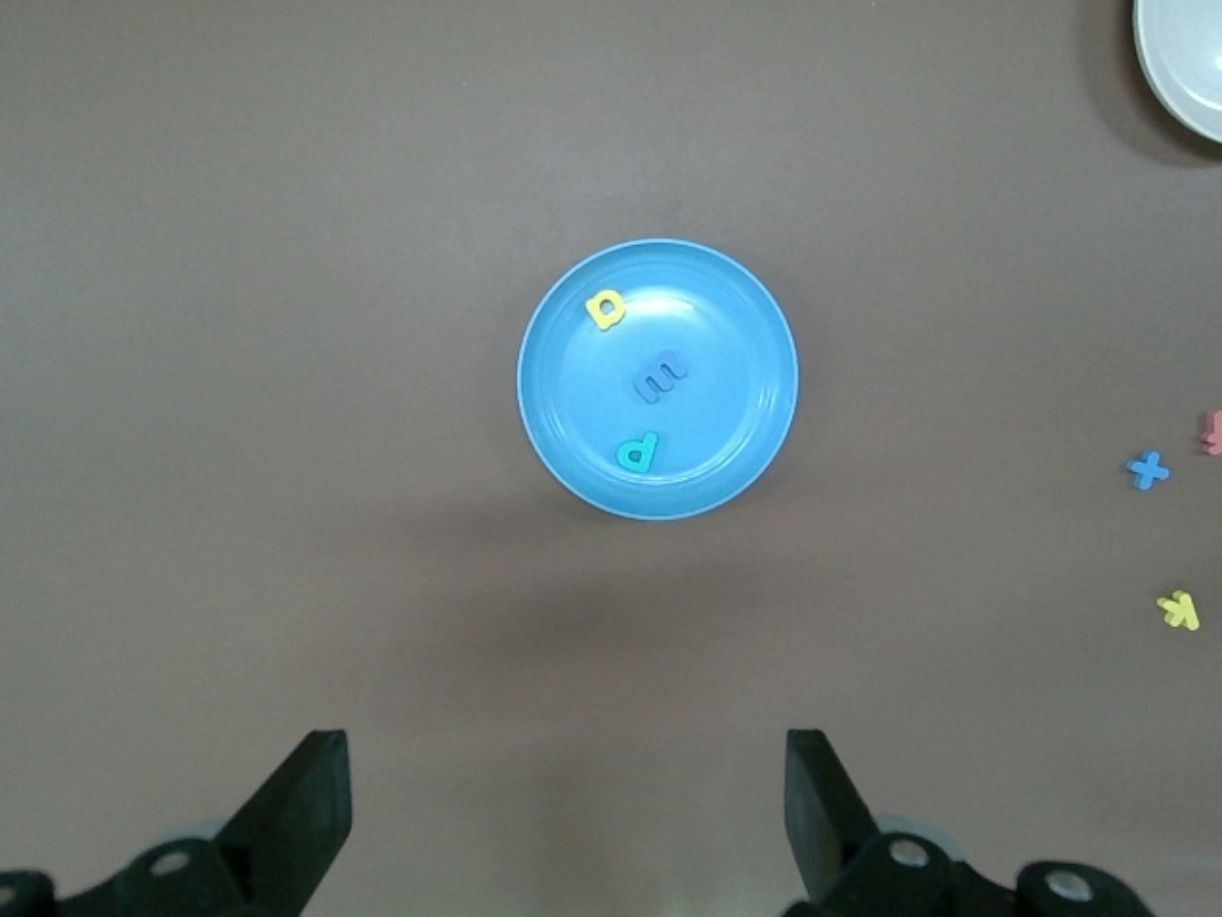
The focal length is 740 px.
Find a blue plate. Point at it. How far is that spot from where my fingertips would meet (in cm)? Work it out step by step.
Where the fingertips would meet: pixel (570, 746), depth ≈ 16.4 cm
Blue plate: pixel (659, 358), depth ≈ 53.5 cm
Ahead = object depth - fingertip depth = 53.5 - 16.4 = 37.1 cm
Right of the fingertips ≈ 4.1 cm
Down from the fingertips ≈ -14.1 cm
Distance = sqrt(ahead^2 + right^2 + down^2) = sqrt(37.1^2 + 4.1^2 + (-14.1)^2) = 39.9 cm
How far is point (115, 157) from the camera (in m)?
0.509
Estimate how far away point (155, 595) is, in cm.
56.7
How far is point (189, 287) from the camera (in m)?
0.526
